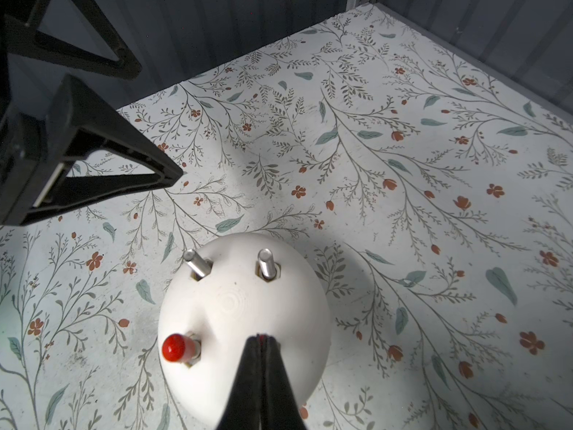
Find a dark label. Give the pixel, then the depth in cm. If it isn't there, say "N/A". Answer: N/A
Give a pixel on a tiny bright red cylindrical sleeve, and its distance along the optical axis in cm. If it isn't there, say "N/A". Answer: (176, 347), 10 centimetres
